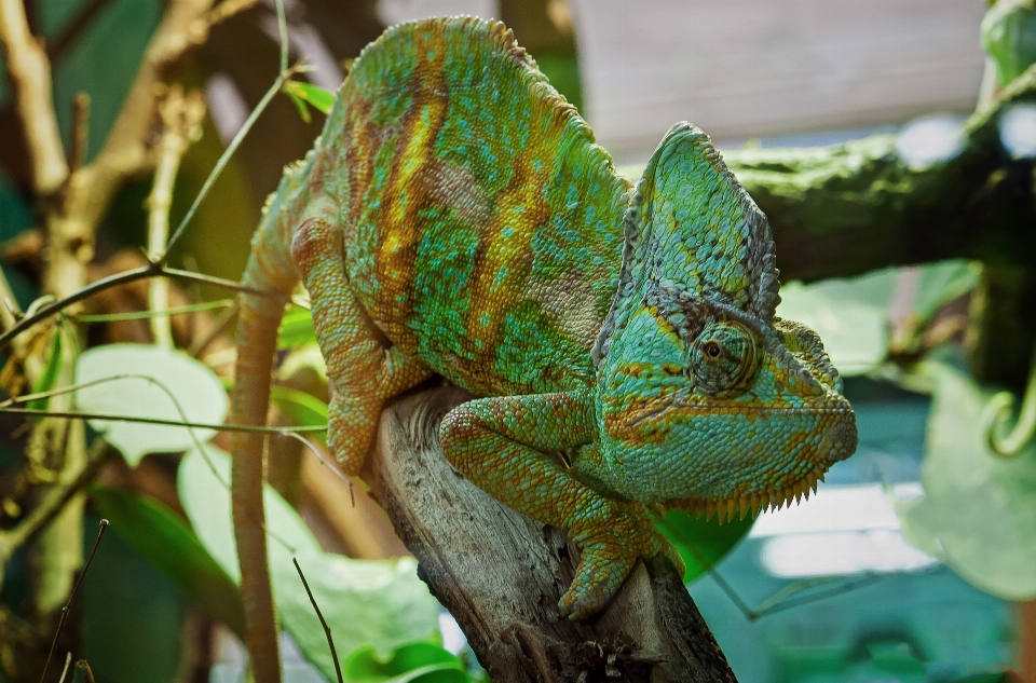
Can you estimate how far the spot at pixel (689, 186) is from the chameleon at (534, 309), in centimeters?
The chameleon at (534, 309) and the spot at pixel (689, 186) are 5.7 cm apart.
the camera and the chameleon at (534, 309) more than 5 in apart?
Yes.
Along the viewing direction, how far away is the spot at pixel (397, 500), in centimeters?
The distance from the camera to the spot at pixel (397, 500) is 30.9 cm.
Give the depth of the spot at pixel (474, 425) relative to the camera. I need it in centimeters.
In camera coordinates, the spot at pixel (474, 425) has a depth of 29.4 cm.
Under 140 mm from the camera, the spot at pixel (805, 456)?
No.
